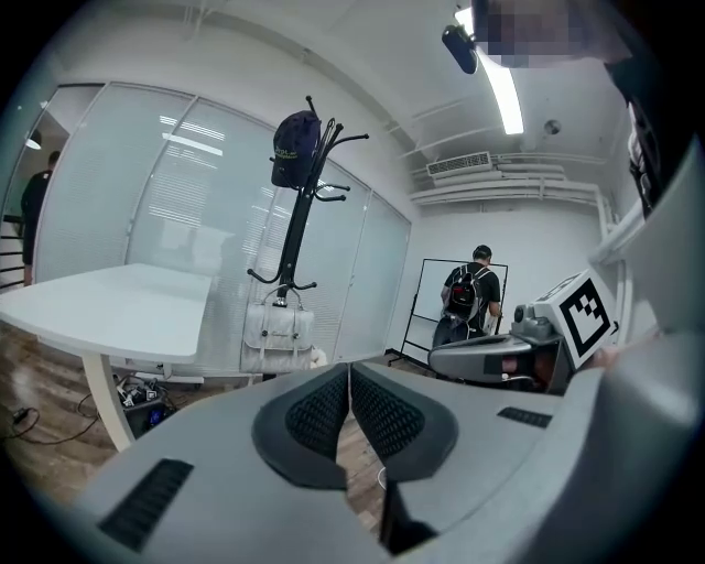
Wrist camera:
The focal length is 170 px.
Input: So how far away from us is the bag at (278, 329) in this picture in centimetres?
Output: 42.1 cm
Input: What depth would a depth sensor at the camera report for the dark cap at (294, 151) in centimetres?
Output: 41.7 cm
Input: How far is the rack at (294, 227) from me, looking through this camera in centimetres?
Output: 52.8 cm
